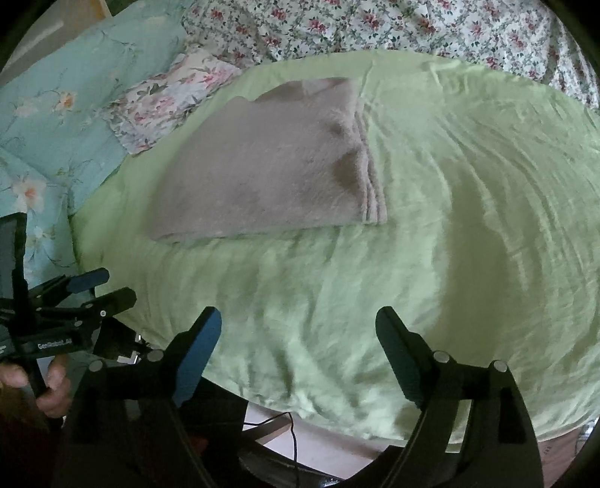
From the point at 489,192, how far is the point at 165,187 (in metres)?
0.38

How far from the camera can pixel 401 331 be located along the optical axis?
3.39 inches

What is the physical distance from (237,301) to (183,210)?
0.353 feet

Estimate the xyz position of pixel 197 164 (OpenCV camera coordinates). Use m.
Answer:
(-0.122, -0.101, 0.250)

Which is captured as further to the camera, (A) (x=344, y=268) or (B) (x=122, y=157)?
(B) (x=122, y=157)

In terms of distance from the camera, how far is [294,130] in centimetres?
22.2

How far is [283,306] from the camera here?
0.17 metres

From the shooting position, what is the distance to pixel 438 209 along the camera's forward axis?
18.0 cm

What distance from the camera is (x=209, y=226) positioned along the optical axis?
18.9 cm

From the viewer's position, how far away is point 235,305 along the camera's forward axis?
17.8 cm

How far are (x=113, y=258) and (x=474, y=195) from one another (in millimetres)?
431

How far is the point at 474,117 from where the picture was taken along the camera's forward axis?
23.7 centimetres

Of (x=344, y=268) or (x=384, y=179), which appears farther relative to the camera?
(x=384, y=179)

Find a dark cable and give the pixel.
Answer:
(292, 431)

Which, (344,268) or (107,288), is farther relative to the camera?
(107,288)

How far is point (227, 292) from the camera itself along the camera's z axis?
18.6cm

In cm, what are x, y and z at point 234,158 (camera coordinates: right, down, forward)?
(-6.7, -9.5, 22.8)

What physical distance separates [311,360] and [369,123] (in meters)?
0.29
